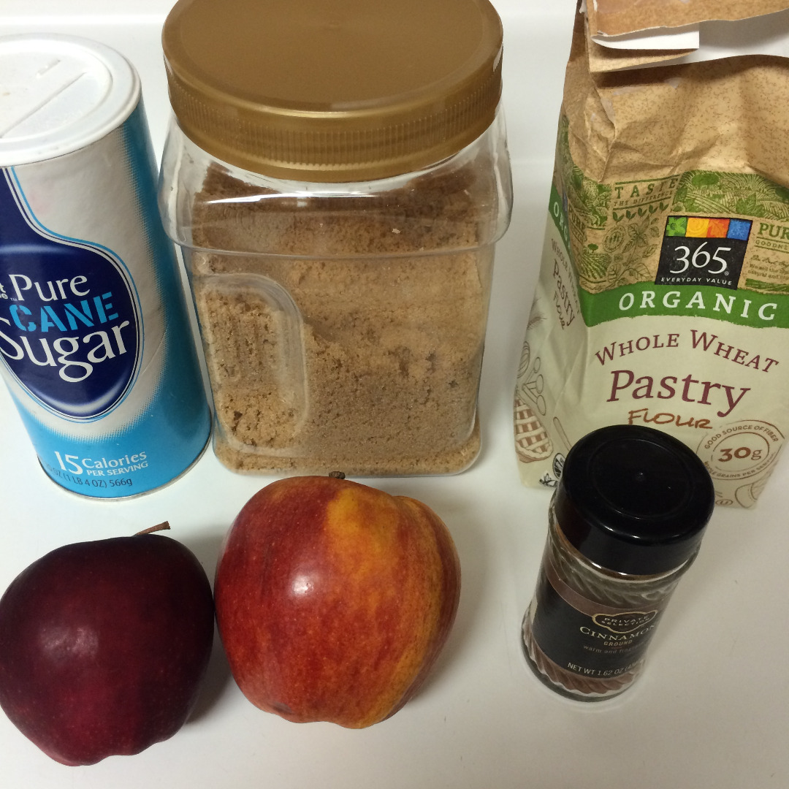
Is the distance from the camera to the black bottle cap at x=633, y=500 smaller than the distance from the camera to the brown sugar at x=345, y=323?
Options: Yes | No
Yes
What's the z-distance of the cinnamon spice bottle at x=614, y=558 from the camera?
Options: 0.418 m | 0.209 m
0.418 m
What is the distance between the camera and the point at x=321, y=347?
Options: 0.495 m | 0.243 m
0.495 m
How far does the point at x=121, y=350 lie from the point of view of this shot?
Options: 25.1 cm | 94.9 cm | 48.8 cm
48.8 cm
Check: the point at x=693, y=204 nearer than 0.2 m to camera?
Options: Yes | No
No
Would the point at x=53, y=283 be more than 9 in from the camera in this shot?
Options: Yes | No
Yes
